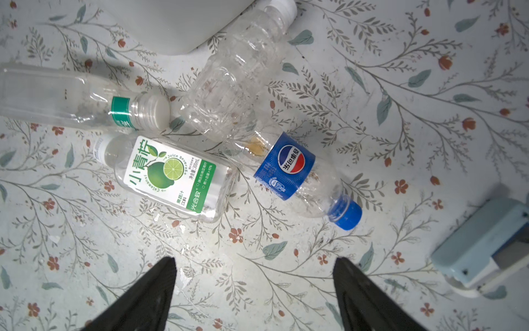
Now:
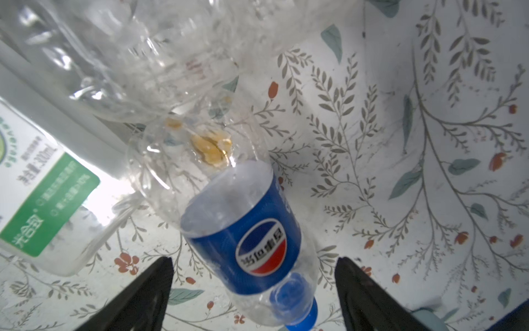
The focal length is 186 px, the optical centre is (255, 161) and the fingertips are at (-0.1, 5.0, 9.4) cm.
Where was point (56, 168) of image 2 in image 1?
[200, 167]
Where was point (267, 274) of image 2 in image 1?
[298, 171]
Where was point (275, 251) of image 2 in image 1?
[297, 159]
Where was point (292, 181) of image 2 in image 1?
[306, 144]
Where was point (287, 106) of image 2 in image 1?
[283, 107]
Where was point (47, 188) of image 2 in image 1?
[199, 177]
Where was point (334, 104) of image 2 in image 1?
[307, 93]
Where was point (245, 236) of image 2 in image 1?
[279, 152]
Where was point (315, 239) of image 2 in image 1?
[344, 174]
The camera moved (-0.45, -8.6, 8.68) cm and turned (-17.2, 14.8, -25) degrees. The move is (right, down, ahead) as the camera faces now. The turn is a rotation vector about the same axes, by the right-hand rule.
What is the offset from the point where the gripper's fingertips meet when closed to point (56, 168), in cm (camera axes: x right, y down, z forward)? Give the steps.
In image 1: (200, 167)
Lens distortion: small
With the camera's turn undone = (200, 167) rotated by (17.2, -14.8, 25) degrees = (155, 68)
Parallax in y = 68 - 168 = -100 px
Pixels from centre = 68 - 161 = -93 px
Depth = (focal length * move down - pixels from centre * move ahead) / parallax = (186 * (-8.6) - (-93) * 8.68) / (-100) = (-1599.6 - (-807.24)) / (-100) = -792.36 / (-100) = 7.9 cm
Right of the camera = (x - centre x) * depth / focal length = (56 - 255) * 7.9 / 186 = -8.5 cm
Down from the camera = (y - centre y) * depth / focal length = (168 - 161) * 7.9 / 186 = 0.3 cm
From the fingertips = (right, down, depth) - fingertips = (-8.5, 0.3, 7.9) - (-0.1, 5.0, 9.4) = (-8.4, -4.7, -1.5) cm
Between the fingers? no
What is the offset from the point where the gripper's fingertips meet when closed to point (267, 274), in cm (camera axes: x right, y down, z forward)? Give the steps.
In image 1: (298, 171)
Lens distortion: small
With the camera's turn undone = (298, 171) rotated by (17.2, -14.8, 25) degrees = (255, 123)
Parallax in y = 123 - 274 = -151 px
Pixels from centre = 123 - 161 = -38 px
Depth = (focal length * move down - pixels from centre * move ahead) / parallax = (186 * (-8.6) - (-38) * 8.68) / (-151) = (-1599.6 - (-329.84)) / (-151) = -1269.76 / (-151) = 8.4 cm
Right of the camera ~ 0.6 cm
Down from the camera ~ 4.8 cm
From the fingertips = (right, down, depth) - fingertips = (0.6, 4.8, 8.4) - (-0.1, 5.0, 9.4) = (0.7, -0.2, -1.0) cm
Between the fingers? yes
